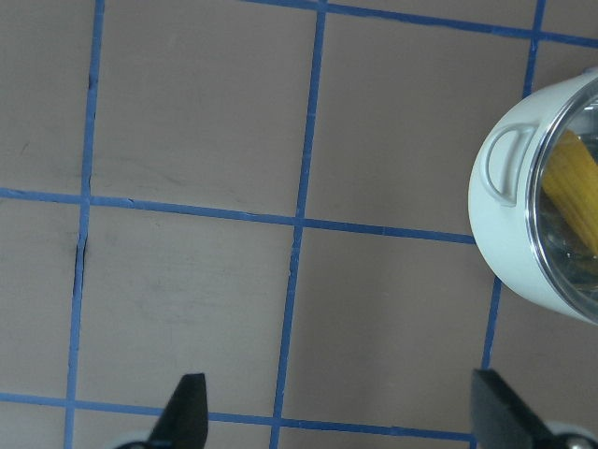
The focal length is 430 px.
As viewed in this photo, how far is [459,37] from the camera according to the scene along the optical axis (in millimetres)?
483

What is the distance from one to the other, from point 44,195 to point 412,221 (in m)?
0.41

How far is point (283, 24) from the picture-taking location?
0.47 metres

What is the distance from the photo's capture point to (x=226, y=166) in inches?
19.09

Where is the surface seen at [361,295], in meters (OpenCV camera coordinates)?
(0.067, 0.083, 0.502)

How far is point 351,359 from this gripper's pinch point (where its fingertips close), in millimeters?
365

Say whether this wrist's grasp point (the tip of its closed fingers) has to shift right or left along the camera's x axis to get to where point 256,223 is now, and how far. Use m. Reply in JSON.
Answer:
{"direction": "left", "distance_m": 0.065}

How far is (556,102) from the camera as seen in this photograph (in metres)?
0.37

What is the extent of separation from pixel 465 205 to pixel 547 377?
233mm

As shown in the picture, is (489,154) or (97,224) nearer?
(489,154)

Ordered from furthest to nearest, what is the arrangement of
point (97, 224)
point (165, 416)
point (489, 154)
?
1. point (97, 224)
2. point (489, 154)
3. point (165, 416)

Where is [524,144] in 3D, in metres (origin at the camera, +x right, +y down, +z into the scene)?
(0.192, -0.069, 0.374)

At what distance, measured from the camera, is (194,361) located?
0.50 metres

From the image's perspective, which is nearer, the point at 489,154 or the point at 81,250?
the point at 489,154

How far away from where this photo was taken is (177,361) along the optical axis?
0.50 m

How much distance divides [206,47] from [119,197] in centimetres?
19.3

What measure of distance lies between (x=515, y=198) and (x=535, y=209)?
20 millimetres

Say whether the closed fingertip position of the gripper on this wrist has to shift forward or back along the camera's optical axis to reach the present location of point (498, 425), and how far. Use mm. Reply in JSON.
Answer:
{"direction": "back", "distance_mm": 36}

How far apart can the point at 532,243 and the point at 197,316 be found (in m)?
0.35

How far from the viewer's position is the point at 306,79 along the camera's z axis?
0.48 metres

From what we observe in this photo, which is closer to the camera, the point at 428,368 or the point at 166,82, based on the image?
the point at 166,82

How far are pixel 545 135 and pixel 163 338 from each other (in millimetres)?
439

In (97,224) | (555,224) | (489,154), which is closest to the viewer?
(489,154)

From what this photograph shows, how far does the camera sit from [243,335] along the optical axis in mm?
501

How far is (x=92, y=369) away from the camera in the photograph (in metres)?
0.50

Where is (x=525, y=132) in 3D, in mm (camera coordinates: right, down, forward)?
(194, -80, 376)

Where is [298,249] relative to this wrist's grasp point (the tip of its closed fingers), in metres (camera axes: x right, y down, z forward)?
(-0.017, -0.029, 0.335)
